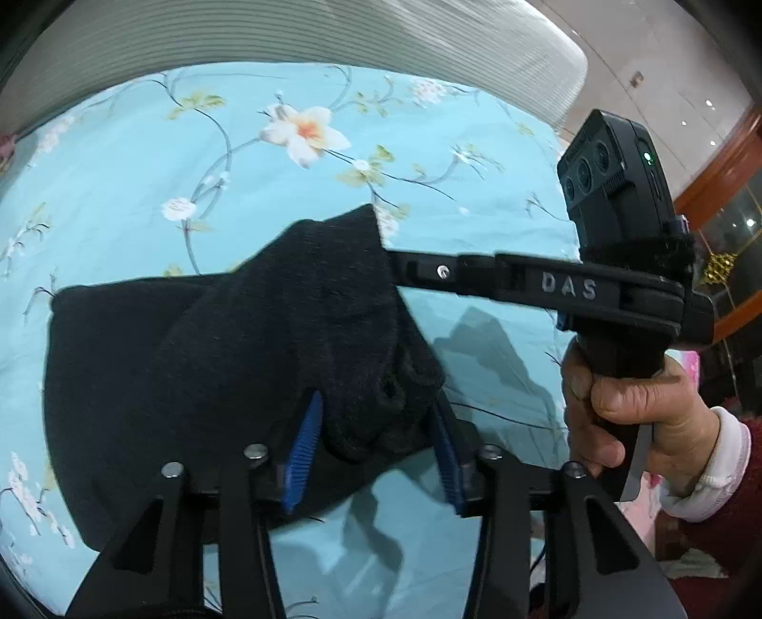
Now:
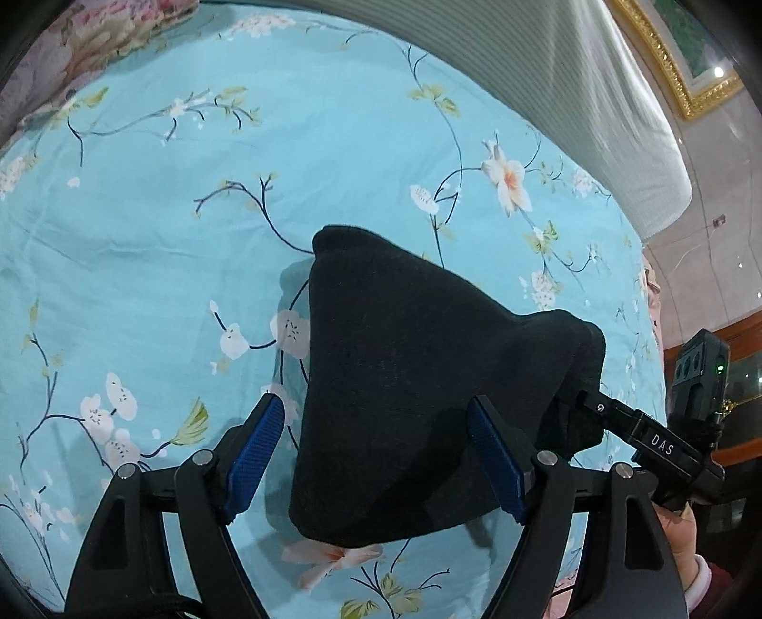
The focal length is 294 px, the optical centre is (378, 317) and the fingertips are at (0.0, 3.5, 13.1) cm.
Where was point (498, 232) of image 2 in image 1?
[290, 189]
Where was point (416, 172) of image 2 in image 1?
[172, 186]
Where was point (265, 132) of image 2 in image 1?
[54, 233]
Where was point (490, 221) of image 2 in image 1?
[276, 184]
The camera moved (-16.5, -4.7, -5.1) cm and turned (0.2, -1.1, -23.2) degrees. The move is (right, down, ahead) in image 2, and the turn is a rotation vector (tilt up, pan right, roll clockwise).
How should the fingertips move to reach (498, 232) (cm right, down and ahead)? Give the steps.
Match in image 1: (290, 189)
Lens distortion: too large to triangulate
Depth ≈ 27.4 cm
Right of the camera ≈ 12.4 cm
Down from the camera ≈ -8.8 cm
From the fingertips = (right, down, depth) - fingertips = (12.4, -8.8, 27.4) - (0.0, 3.5, 13.1) = (12.4, -12.3, 14.3) cm
Between the fingers? no
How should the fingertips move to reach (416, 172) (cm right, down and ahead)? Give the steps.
Match in image 1: (172, 186)
Lens distortion: too large to triangulate
Depth ≈ 26.7 cm
Right of the camera ≈ 3.9 cm
Down from the camera ≈ -14.6 cm
From the fingertips = (right, down, depth) - fingertips = (3.9, -14.6, 26.7) - (0.0, 3.5, 13.1) = (3.9, -18.1, 13.6) cm
Between the fingers? no
